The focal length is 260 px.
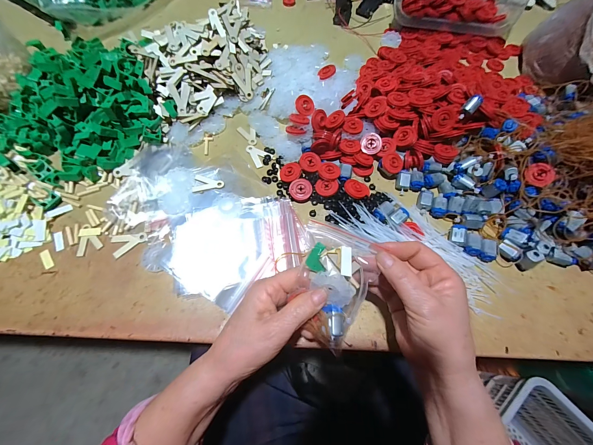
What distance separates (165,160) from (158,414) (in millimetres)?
317

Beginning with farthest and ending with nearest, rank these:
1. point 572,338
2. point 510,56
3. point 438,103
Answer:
point 510,56
point 438,103
point 572,338

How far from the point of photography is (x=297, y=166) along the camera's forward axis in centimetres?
37.8

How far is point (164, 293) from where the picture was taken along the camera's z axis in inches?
12.42

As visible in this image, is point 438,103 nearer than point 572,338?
No

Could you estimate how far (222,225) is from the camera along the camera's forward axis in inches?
13.71

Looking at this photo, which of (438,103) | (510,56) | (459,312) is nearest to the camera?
(459,312)

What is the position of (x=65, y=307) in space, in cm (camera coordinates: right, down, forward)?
(-27.6, 10.2, 30.7)

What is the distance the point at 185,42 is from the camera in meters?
0.407

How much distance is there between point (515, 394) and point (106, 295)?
0.917m

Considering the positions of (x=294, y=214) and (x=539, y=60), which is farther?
(x=539, y=60)

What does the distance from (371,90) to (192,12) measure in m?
0.454

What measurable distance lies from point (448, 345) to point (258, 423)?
300mm

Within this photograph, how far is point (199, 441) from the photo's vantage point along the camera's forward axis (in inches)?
10.12

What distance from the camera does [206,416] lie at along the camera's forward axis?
0.792 ft

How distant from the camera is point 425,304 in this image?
0.692 feet

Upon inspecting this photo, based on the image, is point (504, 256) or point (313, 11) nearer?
point (504, 256)

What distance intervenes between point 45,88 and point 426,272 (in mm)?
539

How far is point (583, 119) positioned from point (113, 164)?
2.166ft

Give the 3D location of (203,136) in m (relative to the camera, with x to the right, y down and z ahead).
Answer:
(-0.149, -0.138, 0.413)

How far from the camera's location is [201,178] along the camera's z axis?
380mm

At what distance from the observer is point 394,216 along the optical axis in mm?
353

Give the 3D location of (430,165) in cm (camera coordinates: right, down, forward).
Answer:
(20.1, -8.5, 38.6)
